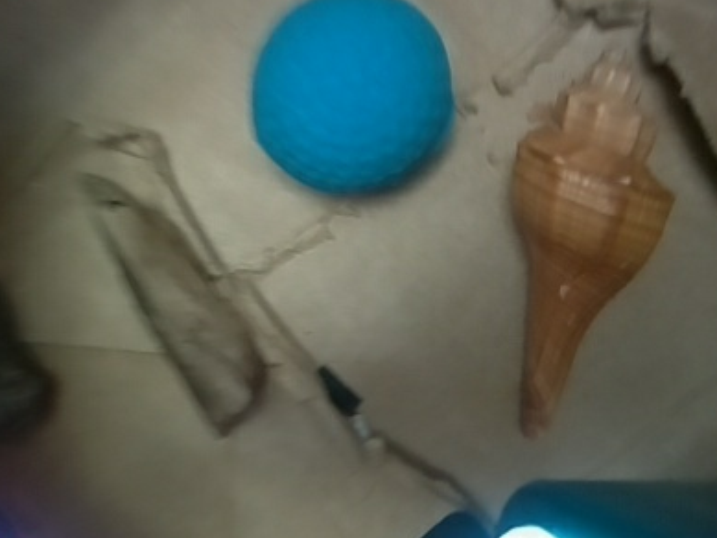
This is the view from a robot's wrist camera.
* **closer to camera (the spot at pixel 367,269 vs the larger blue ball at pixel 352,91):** the larger blue ball at pixel 352,91
